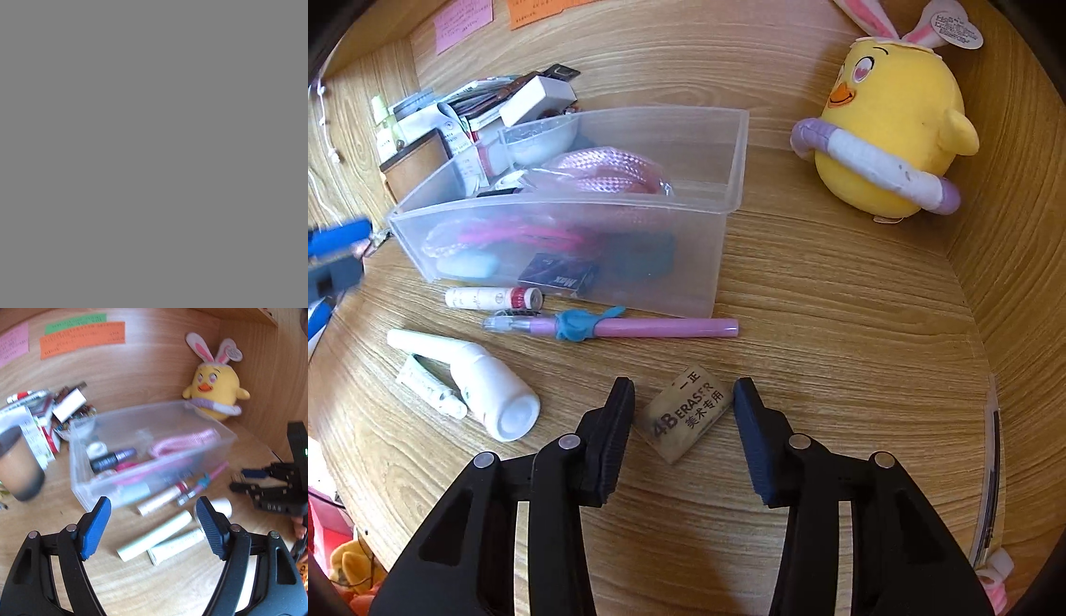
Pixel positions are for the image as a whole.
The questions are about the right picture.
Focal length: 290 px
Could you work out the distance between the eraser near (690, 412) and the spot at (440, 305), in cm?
about 20.7 centimetres

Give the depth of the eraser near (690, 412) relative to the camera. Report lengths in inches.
about 4.8 inches

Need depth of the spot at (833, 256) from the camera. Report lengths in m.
about 0.185 metres

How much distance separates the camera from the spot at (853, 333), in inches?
about 5.8 inches

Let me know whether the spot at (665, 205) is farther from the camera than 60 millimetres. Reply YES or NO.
YES

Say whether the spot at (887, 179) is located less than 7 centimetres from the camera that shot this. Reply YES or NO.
NO

